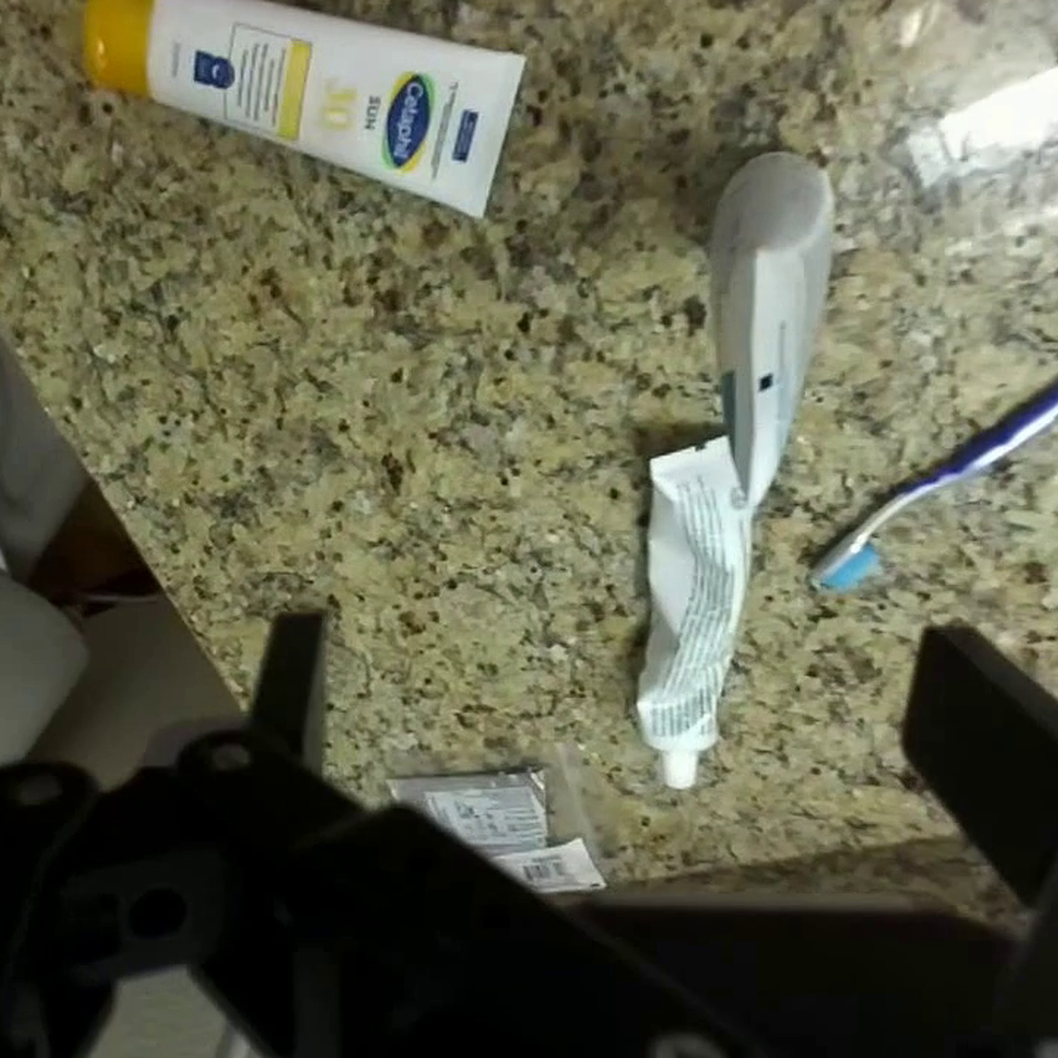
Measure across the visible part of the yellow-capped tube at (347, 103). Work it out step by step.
True span: about 16.2 cm
Opposite edges: (83, 46), (504, 137)
Span in the image = sqrt((504 - 83)^2 + (137 - 46)^2) = 431 px
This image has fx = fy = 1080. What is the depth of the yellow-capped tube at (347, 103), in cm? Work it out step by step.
Depth = focal length * true span / span in the image = 1080 * 16.2 / 431 = 40.6 cm
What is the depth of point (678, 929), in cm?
9.2
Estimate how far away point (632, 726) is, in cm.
51.6
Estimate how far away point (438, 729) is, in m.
0.553
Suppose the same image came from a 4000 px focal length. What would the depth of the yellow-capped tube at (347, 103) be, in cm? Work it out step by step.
Depth = focal length * true span / span in the image = 4000 * 16.2 / 431 = 150.3 cm
